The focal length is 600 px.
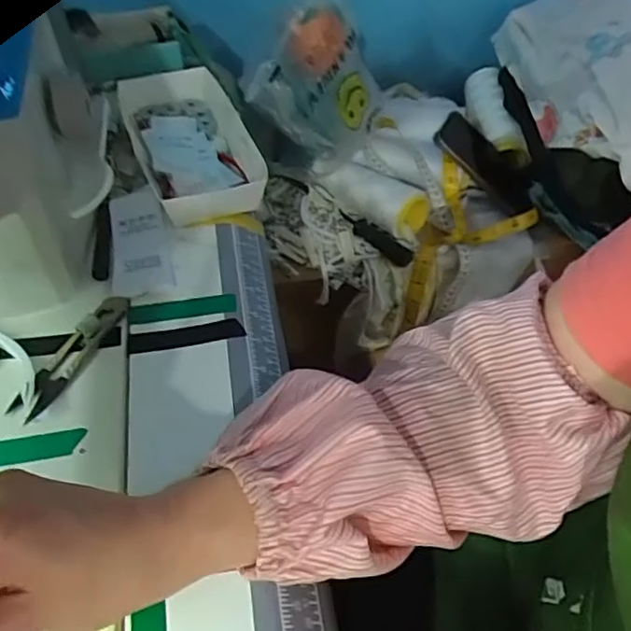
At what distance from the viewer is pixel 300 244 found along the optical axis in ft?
2.397

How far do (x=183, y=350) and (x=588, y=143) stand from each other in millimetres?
530

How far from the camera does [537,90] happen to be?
2.555 feet

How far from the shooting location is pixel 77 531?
0.245 metres

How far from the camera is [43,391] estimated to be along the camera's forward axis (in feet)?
1.261

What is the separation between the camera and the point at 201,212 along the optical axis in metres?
0.480

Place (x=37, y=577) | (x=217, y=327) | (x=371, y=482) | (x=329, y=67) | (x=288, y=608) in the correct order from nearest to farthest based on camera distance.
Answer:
(x=37, y=577), (x=371, y=482), (x=288, y=608), (x=217, y=327), (x=329, y=67)

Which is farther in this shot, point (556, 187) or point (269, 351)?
point (556, 187)

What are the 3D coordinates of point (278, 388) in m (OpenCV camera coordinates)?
(-0.021, 0.042, 0.343)

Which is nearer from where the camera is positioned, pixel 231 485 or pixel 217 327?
pixel 231 485

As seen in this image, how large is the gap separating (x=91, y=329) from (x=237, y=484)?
0.624 ft

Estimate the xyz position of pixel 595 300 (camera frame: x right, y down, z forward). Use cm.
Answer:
(12.7, -0.7, 27.1)

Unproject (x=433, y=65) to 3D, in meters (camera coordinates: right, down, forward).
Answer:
(0.216, -0.456, 1.093)

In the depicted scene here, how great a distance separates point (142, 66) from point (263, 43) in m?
0.257

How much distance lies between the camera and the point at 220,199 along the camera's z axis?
0.476 m

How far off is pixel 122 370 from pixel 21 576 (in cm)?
17.1

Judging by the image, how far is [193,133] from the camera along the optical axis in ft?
1.806

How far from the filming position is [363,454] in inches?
10.99

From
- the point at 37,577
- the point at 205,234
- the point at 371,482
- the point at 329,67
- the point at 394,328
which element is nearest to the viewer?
the point at 37,577

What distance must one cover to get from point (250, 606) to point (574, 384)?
0.629 feet

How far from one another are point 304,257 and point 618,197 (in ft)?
1.245

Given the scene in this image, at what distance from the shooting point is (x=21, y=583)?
0.781 feet

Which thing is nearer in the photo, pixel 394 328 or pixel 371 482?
pixel 371 482
